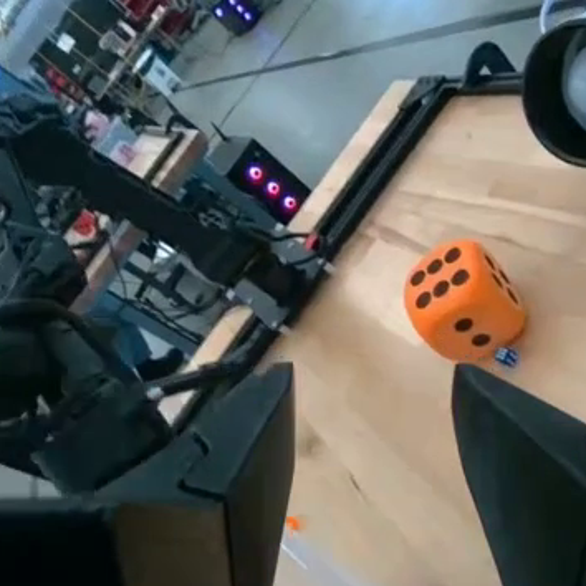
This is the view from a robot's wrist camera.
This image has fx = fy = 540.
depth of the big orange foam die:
44.6 centimetres
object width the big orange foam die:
8.9 centimetres
